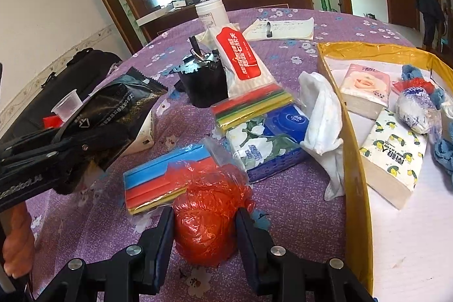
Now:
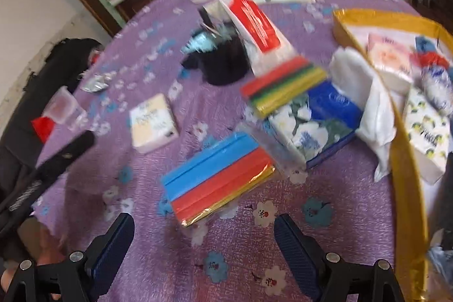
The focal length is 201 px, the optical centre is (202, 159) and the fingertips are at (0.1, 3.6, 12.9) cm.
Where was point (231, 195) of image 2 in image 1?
[173, 192]
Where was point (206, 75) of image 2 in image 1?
[190, 96]
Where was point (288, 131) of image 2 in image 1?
[237, 143]
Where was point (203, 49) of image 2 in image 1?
[186, 71]
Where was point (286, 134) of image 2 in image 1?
[235, 146]
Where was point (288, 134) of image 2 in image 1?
[236, 146]
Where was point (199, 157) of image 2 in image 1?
[158, 160]
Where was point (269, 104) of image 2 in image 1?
[231, 122]
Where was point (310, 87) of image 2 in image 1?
[274, 109]
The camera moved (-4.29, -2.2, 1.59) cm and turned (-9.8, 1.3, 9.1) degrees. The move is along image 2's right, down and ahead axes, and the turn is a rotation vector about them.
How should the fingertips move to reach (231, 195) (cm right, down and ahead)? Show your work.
Same point in image 1: (173, 192)
Lens distortion: small
With the camera's turn undone = (173, 192) rotated by (9.8, -1.3, -9.1) degrees = (172, 162)
Disparity in x = 172 - 231 = -59 px
Pixels from centre = 172 - 202 = -30 px
Depth = (focal length · move right - pixels from centre · move ahead) / disparity = (201 · (-4.29) - (-30) · 1.59) / (-59) = (-862.29 - (-47.7)) / (-59) = -814.59 / (-59) = 13.8 cm
Right of the camera = (x - centre x) · depth / focal length = (231 - 202) · 13.8 / 201 = 2.0 cm
Down from the camera = (y - centre y) · depth / focal length = (195 - 159) · 13.8 / 201 = 2.5 cm
From the fingertips = (right, down, depth) - fingertips = (2.0, 2.5, 13.8) - (0.1, 3.6, 12.9) = (1.9, -1.1, 0.9) cm
Between the fingers? maybe
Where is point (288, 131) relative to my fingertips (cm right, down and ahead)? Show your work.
Same point in image 1: (237, 143)
Lens distortion: too large to triangulate
Depth by eye ≈ 13.5 cm
Right of the camera ≈ 6.2 cm
Down from the camera ≈ -2.1 cm
From the fingertips = (right, down, depth) - fingertips = (6.2, -2.1, 13.5) - (0.1, 3.6, 12.9) = (6.1, -5.7, 0.6) cm
Between the fingers? no
